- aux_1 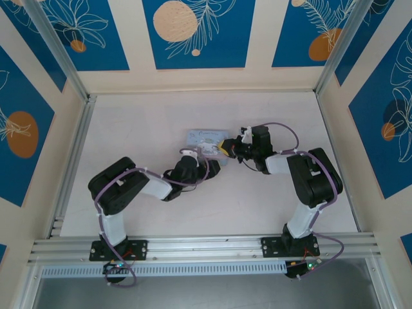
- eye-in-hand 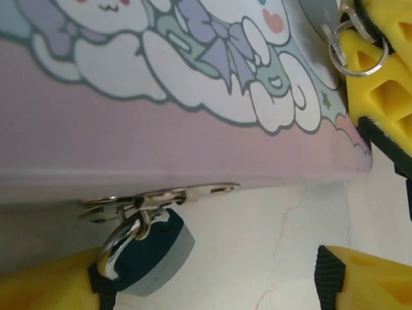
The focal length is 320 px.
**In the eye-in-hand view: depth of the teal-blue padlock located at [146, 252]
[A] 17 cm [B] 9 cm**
[B] 9 cm

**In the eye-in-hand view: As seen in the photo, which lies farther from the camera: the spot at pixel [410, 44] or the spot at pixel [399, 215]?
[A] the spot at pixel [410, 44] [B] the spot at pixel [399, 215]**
[B] the spot at pixel [399, 215]

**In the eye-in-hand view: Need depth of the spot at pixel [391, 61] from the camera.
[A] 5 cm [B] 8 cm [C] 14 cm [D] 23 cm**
[B] 8 cm

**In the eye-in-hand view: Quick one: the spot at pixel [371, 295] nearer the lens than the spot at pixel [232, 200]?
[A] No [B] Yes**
[B] Yes

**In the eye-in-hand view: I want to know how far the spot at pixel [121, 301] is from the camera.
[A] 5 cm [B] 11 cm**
[B] 11 cm

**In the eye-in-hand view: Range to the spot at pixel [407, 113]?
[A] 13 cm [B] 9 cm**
[B] 9 cm

